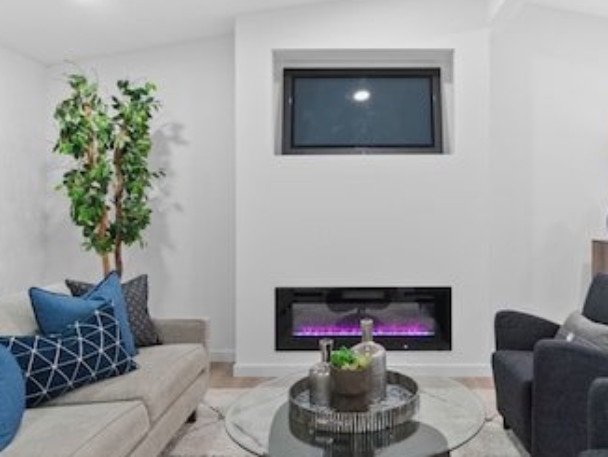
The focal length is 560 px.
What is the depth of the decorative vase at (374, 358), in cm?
219.3
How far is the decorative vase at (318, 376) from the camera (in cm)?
217.2
